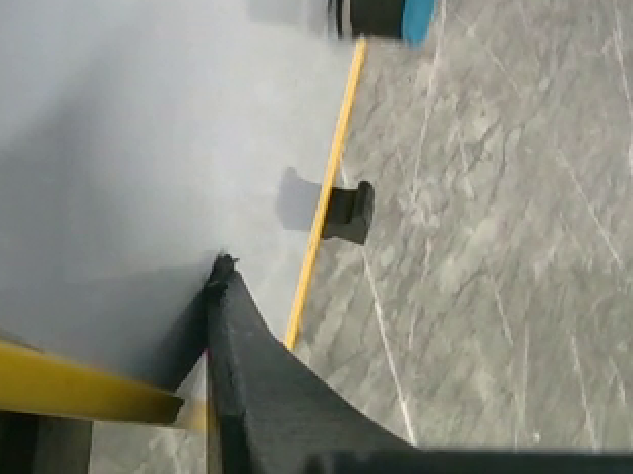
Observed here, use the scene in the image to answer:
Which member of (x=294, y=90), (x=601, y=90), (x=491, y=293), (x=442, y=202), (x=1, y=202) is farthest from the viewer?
(x=601, y=90)

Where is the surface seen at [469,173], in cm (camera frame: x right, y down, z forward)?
(6.6, -2.8, 36.6)

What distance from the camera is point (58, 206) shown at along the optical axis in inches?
3.93

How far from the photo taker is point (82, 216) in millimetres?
105

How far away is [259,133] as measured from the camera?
6.47 inches

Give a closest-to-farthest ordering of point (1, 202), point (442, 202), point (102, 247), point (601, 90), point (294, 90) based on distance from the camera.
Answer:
point (1, 202) → point (102, 247) → point (294, 90) → point (442, 202) → point (601, 90)

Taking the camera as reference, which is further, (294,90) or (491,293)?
(491,293)

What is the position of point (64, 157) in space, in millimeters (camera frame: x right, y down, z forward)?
(-33, -10, 100)

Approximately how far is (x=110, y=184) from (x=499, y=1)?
315 millimetres

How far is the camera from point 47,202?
0.321 feet

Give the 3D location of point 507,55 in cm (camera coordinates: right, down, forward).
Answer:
(8.8, -8.6, 38.9)

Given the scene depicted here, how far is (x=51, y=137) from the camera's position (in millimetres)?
96

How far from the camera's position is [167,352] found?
13.1 centimetres

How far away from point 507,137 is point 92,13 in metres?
0.311

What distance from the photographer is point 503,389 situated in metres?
0.382

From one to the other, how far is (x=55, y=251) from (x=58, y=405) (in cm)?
2.6

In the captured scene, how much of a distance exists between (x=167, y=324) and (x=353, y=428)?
0.198ft

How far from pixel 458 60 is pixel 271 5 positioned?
0.718 feet

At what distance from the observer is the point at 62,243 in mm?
101

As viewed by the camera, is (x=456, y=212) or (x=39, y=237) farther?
(x=456, y=212)

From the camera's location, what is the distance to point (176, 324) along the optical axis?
134 millimetres

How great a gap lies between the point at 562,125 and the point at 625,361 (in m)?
0.135
